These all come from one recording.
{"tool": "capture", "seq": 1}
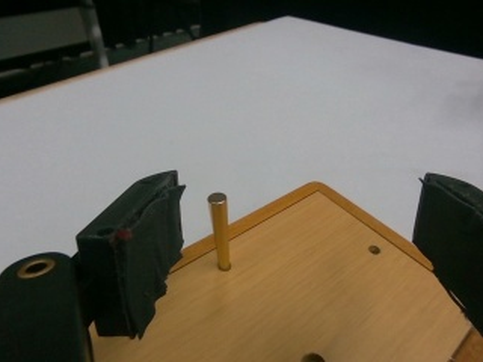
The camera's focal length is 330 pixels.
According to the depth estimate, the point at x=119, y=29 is 2334 mm from the camera.
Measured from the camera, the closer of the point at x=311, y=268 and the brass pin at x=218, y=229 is the brass pin at x=218, y=229.
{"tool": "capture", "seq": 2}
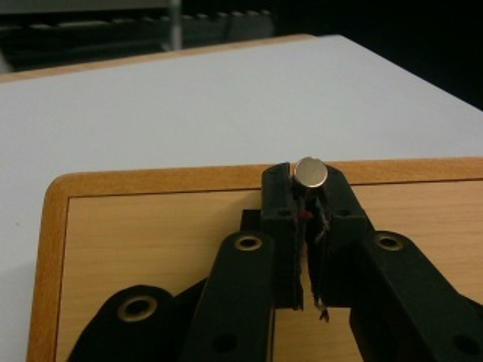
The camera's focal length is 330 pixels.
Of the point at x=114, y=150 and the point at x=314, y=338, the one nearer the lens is the point at x=314, y=338.
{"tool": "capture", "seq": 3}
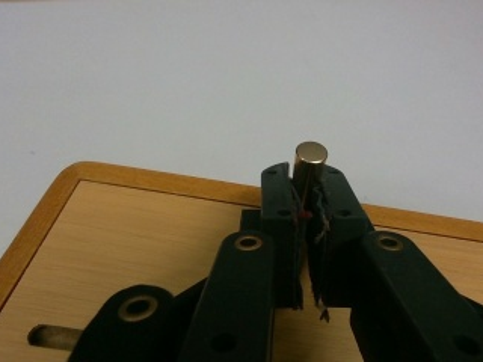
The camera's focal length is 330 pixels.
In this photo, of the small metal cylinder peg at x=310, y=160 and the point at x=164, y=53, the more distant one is the point at x=164, y=53.
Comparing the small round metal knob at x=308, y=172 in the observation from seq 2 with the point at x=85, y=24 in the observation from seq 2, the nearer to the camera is the small round metal knob at x=308, y=172 in the observation from seq 2.
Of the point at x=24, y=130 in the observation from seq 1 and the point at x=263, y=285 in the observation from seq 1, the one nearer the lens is the point at x=263, y=285 in the observation from seq 1.
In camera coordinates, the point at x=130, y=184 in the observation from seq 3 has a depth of 145 mm.
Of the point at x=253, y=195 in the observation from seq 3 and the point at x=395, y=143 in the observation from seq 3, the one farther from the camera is the point at x=395, y=143 in the observation from seq 3.
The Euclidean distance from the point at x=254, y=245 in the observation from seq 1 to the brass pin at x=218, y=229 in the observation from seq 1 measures 39 mm.
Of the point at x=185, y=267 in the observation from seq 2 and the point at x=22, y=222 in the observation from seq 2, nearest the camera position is the point at x=185, y=267 in the observation from seq 2.
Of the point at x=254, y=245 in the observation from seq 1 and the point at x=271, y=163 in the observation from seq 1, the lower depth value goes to the point at x=254, y=245 in the observation from seq 1.
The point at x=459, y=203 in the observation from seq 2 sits 105 mm from the camera.
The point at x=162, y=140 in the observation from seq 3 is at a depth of 172 mm.
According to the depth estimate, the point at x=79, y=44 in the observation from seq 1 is 1738 mm from the camera.
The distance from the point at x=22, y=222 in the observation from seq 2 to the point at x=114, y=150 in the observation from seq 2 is 78 mm.
